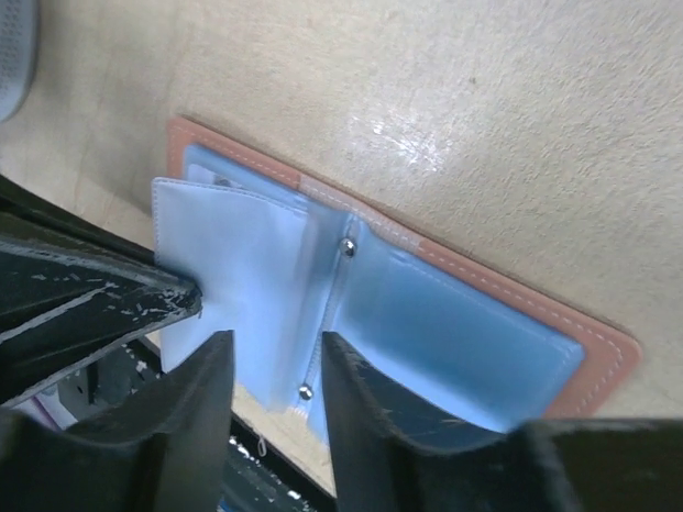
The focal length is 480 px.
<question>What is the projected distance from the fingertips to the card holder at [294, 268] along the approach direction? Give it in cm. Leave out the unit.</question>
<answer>2.5</answer>
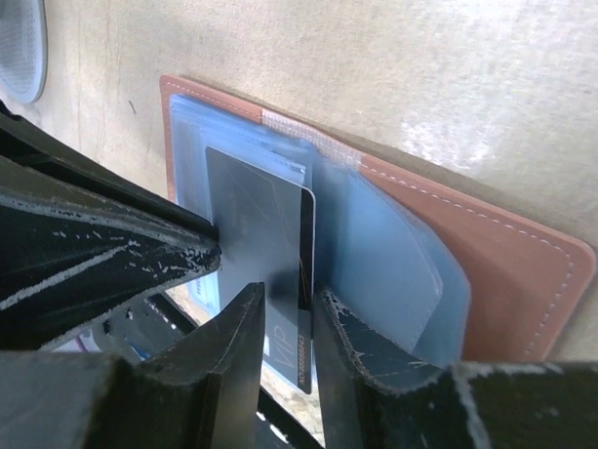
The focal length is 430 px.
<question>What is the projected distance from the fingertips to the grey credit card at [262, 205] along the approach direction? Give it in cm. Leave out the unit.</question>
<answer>2.0</answer>
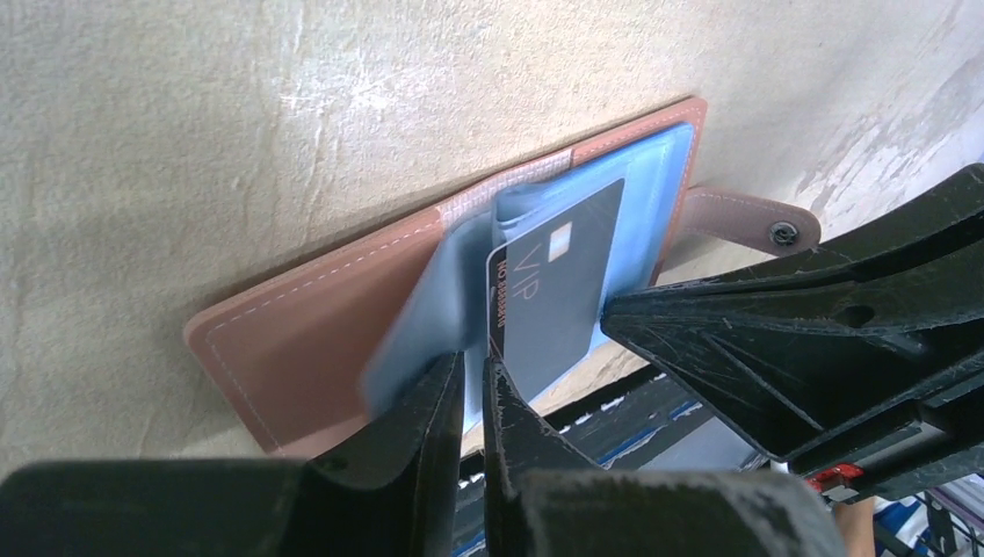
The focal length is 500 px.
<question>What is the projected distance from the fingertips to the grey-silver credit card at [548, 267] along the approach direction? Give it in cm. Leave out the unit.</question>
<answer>2.2</answer>
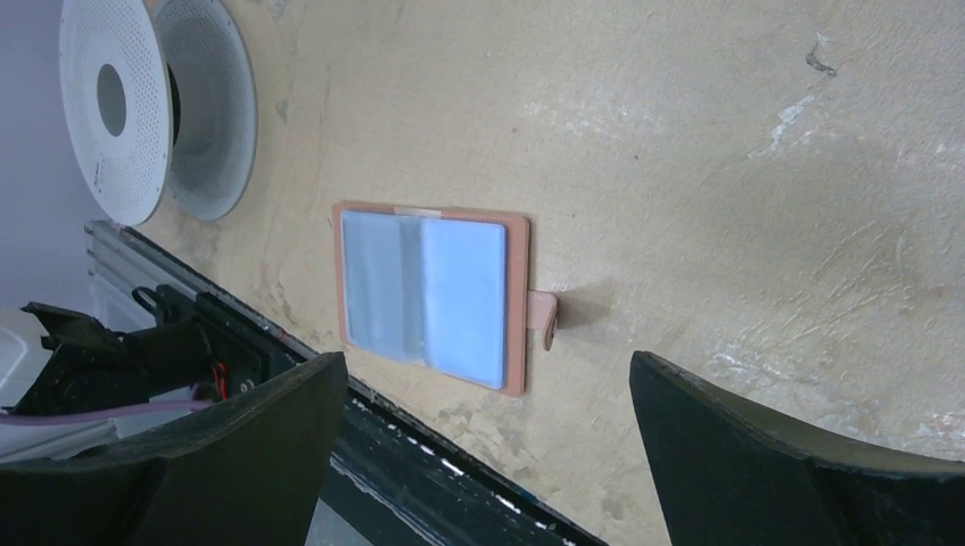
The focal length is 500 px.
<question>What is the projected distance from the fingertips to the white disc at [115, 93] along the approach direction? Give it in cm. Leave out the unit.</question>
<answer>29.5</answer>
